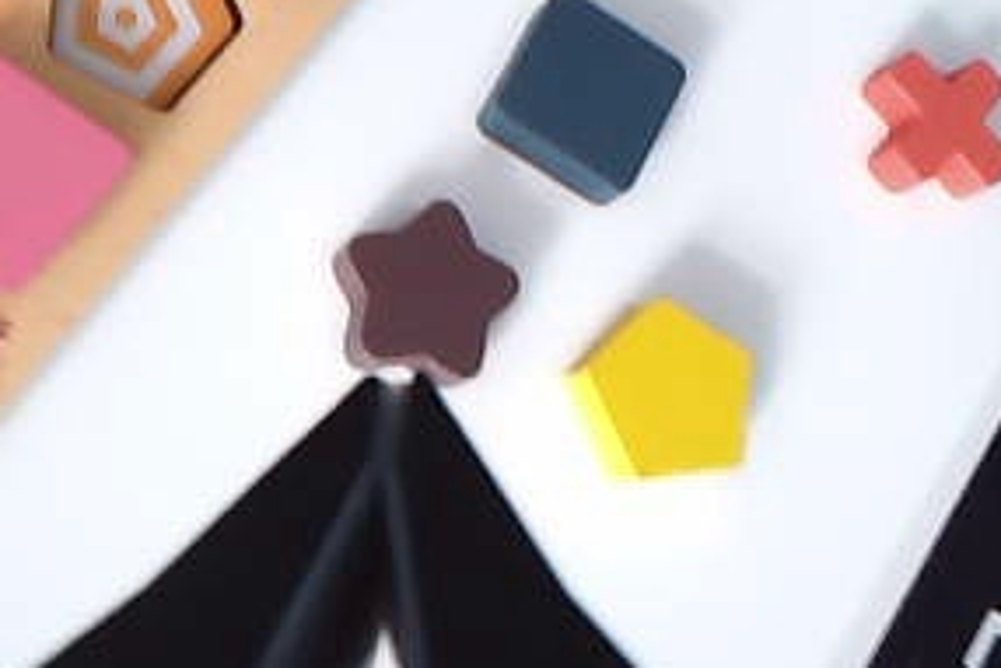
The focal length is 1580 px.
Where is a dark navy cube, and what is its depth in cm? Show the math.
Pixel: (582, 96)
Edges: (540, 169), (629, 27)
Apparent size = √((629 − 540)² + (169 − 27)²) = 168 px
Real size ≈ 3.5 cm
Distance from the camera = focal length × real size ÷ apparent size = 1580 × 3.5 ÷ 168 = 32.9 cm
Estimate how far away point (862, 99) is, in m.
0.349
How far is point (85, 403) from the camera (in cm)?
27.2
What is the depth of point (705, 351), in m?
0.304
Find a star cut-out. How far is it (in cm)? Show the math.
Pixel: (421, 285)
Edges: (350, 306), (516, 279)
Apparent size = √((516 − 350)² + (306 − 279)²) = 168 px
Real size ≈ 3.3 cm
Distance from the camera = focal length × real size ÷ apparent size = 1580 × 3.3 ÷ 168 = 31.0 cm
